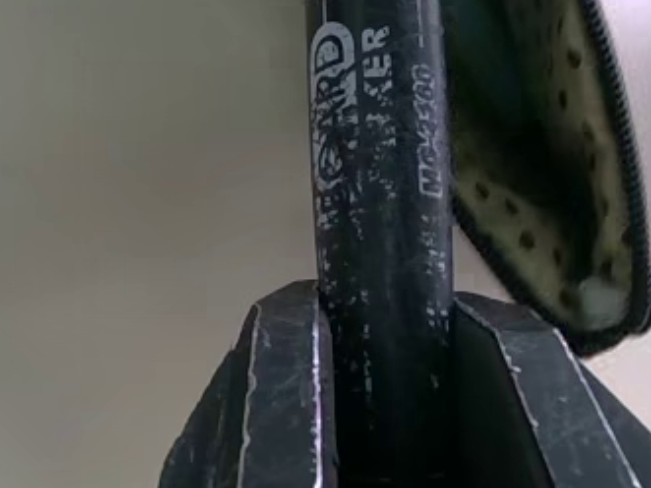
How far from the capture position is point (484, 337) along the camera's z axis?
0.081 m

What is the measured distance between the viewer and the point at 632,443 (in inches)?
2.52

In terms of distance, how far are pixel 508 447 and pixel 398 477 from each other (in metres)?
0.018

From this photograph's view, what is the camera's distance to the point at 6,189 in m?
0.167

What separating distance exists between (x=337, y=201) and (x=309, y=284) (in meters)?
0.012

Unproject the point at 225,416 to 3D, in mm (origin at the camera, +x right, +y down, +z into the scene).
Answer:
(-9, 15, 67)

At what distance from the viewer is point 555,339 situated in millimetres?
78

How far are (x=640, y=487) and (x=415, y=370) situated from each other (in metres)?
0.029

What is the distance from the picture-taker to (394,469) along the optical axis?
8.3 cm

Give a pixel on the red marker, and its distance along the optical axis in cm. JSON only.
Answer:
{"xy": [378, 207], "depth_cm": 8.9}

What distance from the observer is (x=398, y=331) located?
0.282 feet

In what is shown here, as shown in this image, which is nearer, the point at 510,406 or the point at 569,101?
the point at 510,406

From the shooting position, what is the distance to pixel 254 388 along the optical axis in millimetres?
70

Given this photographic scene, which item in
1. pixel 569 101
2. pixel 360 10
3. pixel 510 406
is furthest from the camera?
pixel 569 101

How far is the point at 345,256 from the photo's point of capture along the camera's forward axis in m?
0.090

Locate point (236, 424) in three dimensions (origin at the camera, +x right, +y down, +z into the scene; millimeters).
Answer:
(-7, 15, 65)
